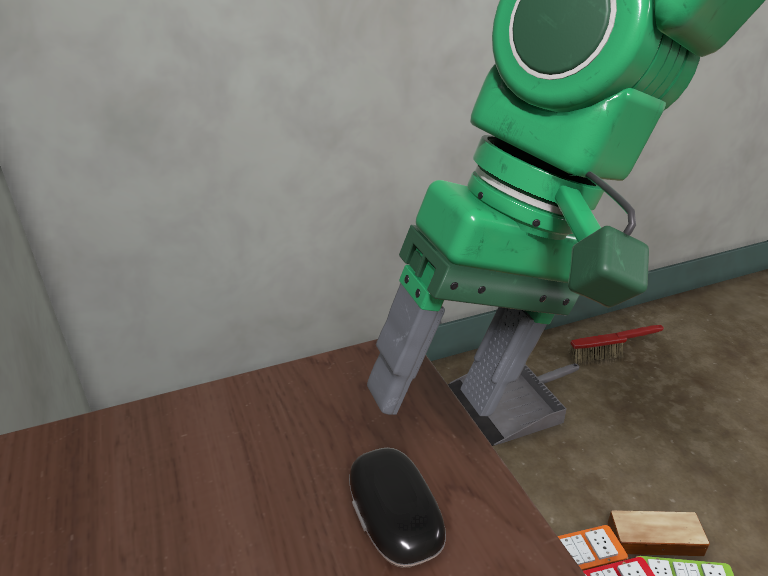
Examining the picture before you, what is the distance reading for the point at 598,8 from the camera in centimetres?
25.6

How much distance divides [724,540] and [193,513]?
4.114ft

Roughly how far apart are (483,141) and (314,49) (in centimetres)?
102.3

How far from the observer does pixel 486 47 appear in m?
1.38

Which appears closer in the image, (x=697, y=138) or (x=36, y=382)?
(x=36, y=382)

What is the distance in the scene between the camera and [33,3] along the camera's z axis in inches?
40.68

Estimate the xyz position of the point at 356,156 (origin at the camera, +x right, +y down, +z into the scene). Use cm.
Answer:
(-6.2, -29.5, 139.3)

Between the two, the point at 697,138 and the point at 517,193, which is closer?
the point at 517,193

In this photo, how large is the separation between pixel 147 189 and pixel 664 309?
159.0cm

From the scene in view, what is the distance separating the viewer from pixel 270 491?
46.2 cm

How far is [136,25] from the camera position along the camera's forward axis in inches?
43.49

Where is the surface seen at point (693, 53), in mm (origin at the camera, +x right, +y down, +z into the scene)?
(147, -112, 296)

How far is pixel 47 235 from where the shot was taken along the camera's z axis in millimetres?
1230

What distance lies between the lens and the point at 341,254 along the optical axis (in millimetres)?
1510

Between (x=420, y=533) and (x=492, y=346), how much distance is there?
12.9 centimetres

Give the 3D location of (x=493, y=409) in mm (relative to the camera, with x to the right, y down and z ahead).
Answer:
(70, 78, 397)

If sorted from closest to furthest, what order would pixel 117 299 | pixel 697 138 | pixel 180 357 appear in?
pixel 117 299, pixel 180 357, pixel 697 138

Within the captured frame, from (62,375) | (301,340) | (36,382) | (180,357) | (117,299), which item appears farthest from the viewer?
(301,340)

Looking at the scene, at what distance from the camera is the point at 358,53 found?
127.8 cm

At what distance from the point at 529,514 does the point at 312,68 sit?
104.7 centimetres

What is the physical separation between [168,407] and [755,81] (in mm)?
1840

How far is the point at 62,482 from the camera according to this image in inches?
18.58

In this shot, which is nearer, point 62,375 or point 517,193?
point 517,193
